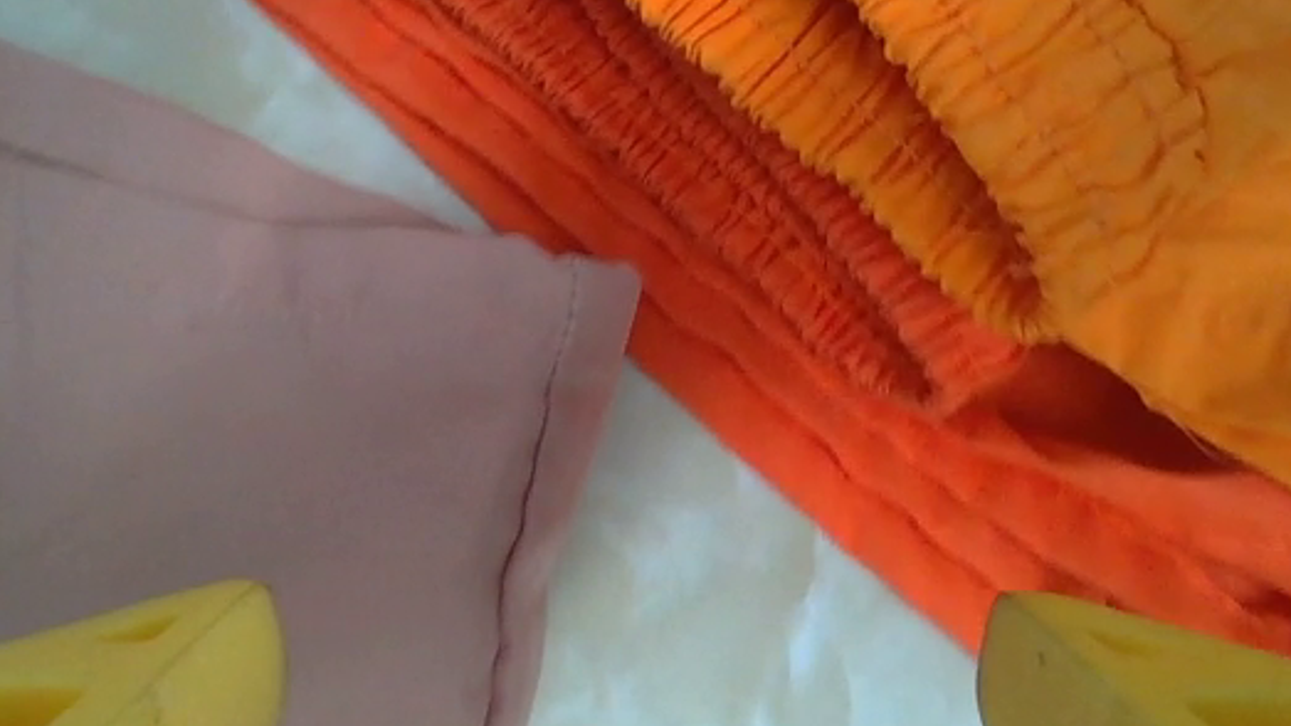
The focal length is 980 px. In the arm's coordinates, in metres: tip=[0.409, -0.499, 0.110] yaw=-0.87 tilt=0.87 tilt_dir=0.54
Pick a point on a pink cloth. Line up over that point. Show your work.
Pink cloth: pixel (161, 361)
Spot straight below the gripper: (540, 661)
Error right in the picture ≈ -0.073 m
Error up in the picture ≈ 0.051 m
Picture right, in the arm's axes = (cos(yaw), sin(yaw)) = (cos(-0.87), sin(-0.87)) = (0.645, -0.764)
Picture up, in the arm's axes = (-sin(yaw), cos(yaw)) = (0.764, 0.645)
Move = error right × picture right + error up × picture up = -0.073 × (0.645, -0.764) + 0.051 × (0.764, 0.645) = (-0.008, 0.089) m
New position = tip + move = (0.409, -0.499) + (-0.008, 0.089) = (0.401, -0.410) m
Length of the move = √((-0.008)² + 0.089²) = 0.089 m
Lined up to begin with (within 0.02 m)? 0.089 ≥ 0.02, so no
